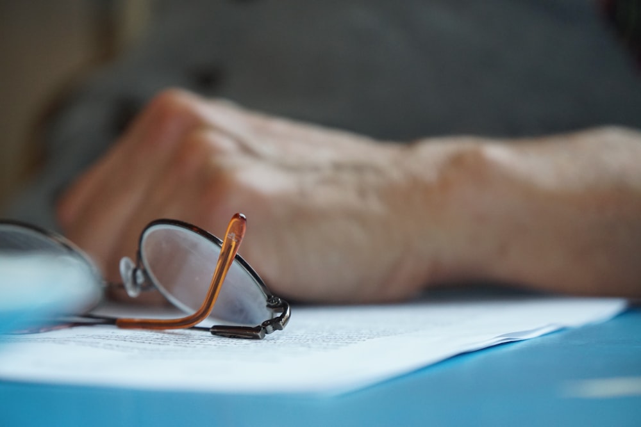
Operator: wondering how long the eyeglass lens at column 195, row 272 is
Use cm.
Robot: 5 centimetres
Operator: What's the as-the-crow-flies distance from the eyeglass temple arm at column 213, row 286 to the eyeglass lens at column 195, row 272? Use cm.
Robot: 2 centimetres
